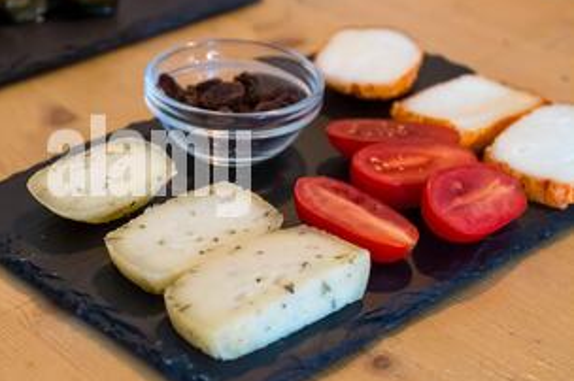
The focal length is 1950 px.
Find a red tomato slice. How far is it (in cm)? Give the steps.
Pixel: (382, 132)
Opposite edges: (327, 134), (457, 132)
Span in pixels = √((457 − 327)² + (134 − 132)²) = 130 px
Actual span ≈ 5.4 cm
Depth = focal length × actual span ÷ span in pixels = 1950 × 5.4 ÷ 130 = 81.0 cm
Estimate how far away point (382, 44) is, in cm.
89.8
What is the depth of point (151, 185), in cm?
77.8
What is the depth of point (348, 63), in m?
0.883
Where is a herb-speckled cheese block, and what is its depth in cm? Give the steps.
Pixel: (265, 291)
Opposite edges: (172, 323), (369, 255)
Span in pixels = √((369 − 172)² + (323 − 255)²) = 208 px
Actual span ≈ 7.6 cm
Depth = focal length × actual span ÷ span in pixels = 1950 × 7.6 ÷ 208 = 71.2 cm
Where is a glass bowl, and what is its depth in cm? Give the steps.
Pixel: (233, 127)
Opposite edges: (144, 95), (321, 104)
Span in pixels = √((321 − 144)² + (104 − 95)²) = 177 px
Actual span ≈ 7.4 cm
Depth = focal length × actual span ÷ span in pixels = 1950 × 7.4 ÷ 177 = 81.5 cm
